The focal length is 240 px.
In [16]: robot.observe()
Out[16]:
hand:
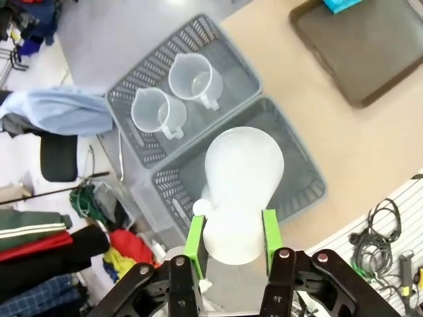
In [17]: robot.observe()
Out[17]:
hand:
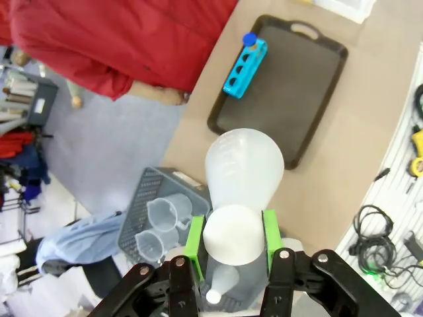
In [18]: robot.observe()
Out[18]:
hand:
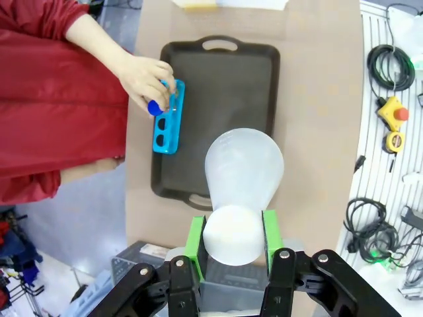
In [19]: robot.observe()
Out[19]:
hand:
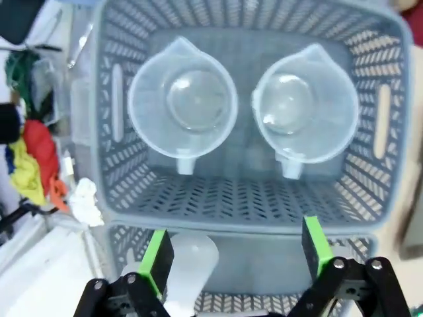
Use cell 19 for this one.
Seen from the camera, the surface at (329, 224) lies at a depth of twenty-two centimetres.
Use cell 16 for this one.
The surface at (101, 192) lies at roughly one hundred sixty-two centimetres from the camera.
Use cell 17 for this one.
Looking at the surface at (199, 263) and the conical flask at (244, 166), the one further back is the conical flask at (244, 166).
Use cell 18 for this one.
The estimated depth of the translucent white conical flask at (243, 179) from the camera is eighteen centimetres.
